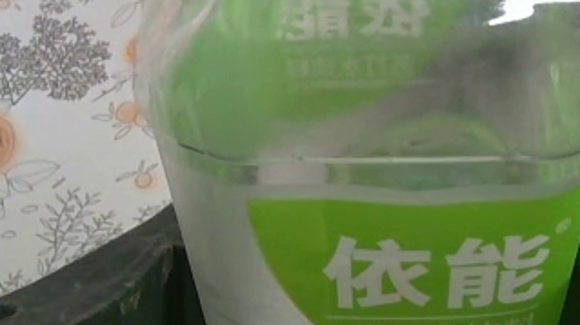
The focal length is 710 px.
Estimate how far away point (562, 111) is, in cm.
8.0
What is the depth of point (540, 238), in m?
0.088
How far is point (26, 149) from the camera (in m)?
0.376
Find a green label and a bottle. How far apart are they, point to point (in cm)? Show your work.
Green label: at (440, 295), depth ≈ 9.0 cm
Bottle: at (388, 37), depth ≈ 7.6 cm
Gap across the image ≈ 3.2 cm
Depth gap = 9.0 - 7.6 = 1.4 cm
Distance = √(gap across the image² + depth gap²) = √(3.2² + 1.4²) = 3.5 cm
